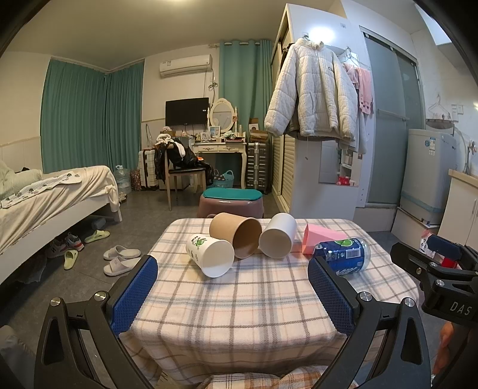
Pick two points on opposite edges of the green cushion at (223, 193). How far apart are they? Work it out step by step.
Actual span ≈ 30.8 cm
Opposite edges: (203, 192), (261, 195)
Apparent span = √((261 − 203)² + (195 − 192)²) = 58 px
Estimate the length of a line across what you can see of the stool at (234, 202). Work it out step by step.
Actual span ≈ 31.5 cm
Opposite edges: (199, 202), (262, 203)
Apparent span = √((262 − 199)² + (203 − 202)²) = 63 px
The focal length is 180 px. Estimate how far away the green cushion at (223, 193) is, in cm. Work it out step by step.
Distance from the camera = focal length × actual span / apparent span = 180 × 30.8 / 58 = 95.6 cm
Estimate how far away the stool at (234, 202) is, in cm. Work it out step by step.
Distance from the camera = focal length × actual span / apparent span = 180 × 31.5 / 63 = 90.0 cm
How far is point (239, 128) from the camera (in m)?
2.584
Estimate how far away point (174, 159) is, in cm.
183.3
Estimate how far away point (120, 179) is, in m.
2.466
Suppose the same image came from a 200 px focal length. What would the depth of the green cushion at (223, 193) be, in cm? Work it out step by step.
Distance from the camera = focal length × actual span / apparent span = 200 × 30.8 / 58 = 106.2 cm
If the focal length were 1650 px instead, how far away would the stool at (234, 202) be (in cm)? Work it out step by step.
Distance from the camera = focal length × actual span / apparent span = 1650 × 31.5 / 63 = 825.0 cm
